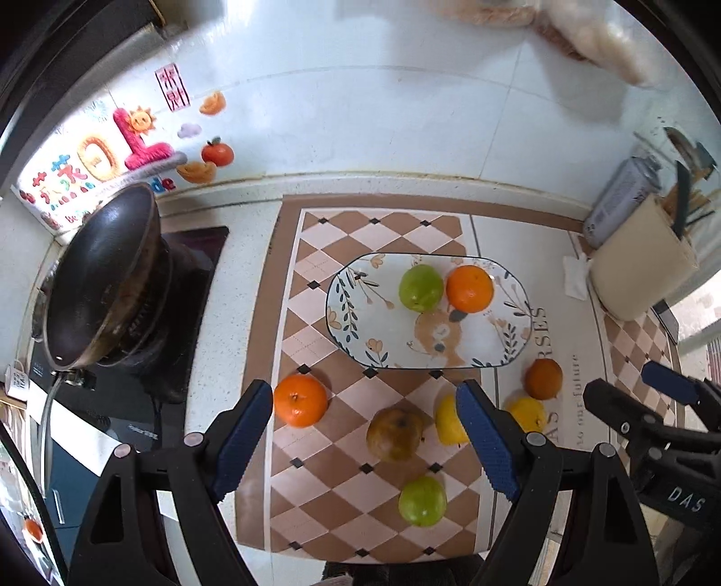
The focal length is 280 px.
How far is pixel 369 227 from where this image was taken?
0.43 m

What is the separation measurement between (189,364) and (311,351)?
18.5cm

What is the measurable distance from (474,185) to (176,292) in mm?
532

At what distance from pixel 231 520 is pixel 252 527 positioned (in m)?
0.03

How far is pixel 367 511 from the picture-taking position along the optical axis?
0.866 ft

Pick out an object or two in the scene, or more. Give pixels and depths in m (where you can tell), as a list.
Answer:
- orange (470, 288): 0.320 m
- green fruit (420, 287): 0.320 m
- beige utensil holder (639, 266)
- black wok (104, 280)
- brown pear (394, 433): 0.250 m
- patterned oval plate (360, 325): 0.353 m

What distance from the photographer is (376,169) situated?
1.370 ft

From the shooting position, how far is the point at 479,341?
0.34 meters

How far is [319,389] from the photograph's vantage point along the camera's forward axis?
29.5 centimetres

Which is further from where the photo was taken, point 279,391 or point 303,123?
point 303,123

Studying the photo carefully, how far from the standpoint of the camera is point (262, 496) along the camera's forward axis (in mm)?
269

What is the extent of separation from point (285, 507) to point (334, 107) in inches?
20.70

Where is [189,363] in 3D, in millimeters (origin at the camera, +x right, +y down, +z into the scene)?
(-251, 83, 337)

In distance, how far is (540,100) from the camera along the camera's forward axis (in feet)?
0.81

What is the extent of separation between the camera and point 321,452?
296mm

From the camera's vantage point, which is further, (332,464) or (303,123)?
(303,123)

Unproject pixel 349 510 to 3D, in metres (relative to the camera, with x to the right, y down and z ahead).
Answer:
(-0.017, 0.243, 0.265)

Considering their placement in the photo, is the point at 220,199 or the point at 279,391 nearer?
the point at 279,391
